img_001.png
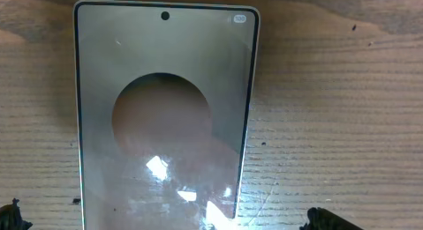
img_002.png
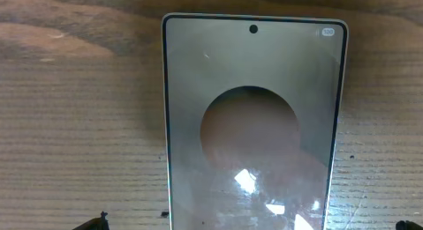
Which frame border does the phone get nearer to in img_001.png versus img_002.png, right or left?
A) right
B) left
B
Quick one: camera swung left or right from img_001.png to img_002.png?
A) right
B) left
B
